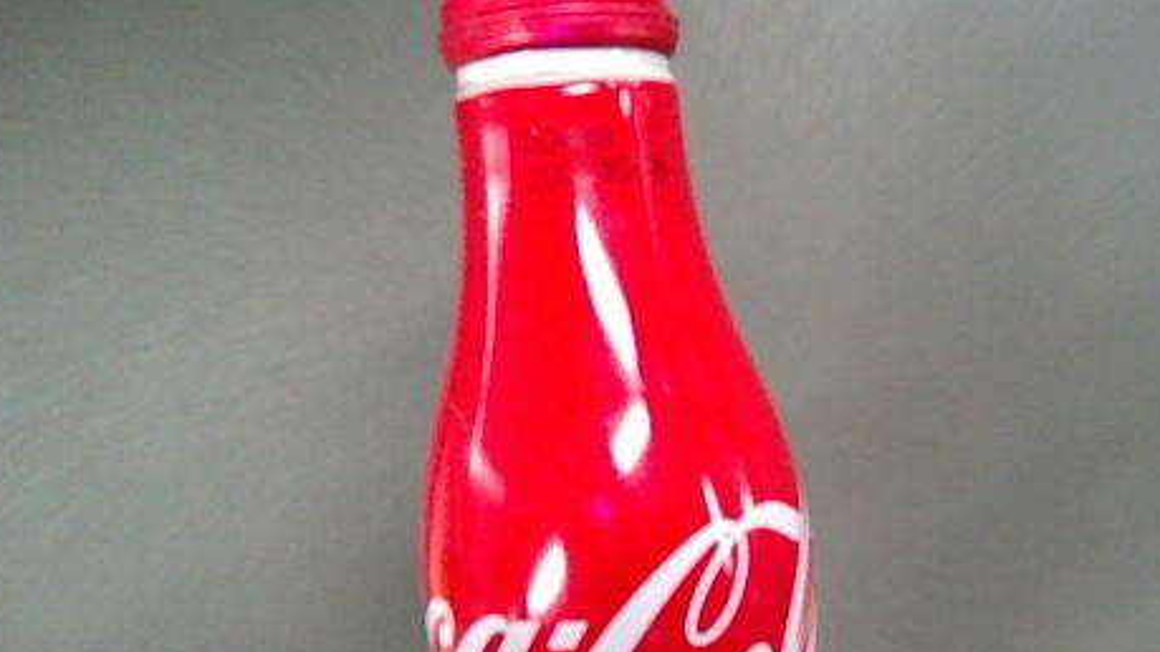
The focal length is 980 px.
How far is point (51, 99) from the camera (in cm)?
25.3
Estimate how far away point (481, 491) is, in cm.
9.9
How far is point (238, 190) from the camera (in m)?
0.262
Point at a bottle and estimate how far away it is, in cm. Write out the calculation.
Pixel: (620, 579)
Opposite edges: (431, 469), (787, 447)
Size in pixels = sqrt((787 - 431)^2 + (469 - 447)^2) = 357 px
True size ≈ 3.8 cm
Distance = focal length * true size / size in pixels = 980 * 3.8 / 357 = 10.4 cm
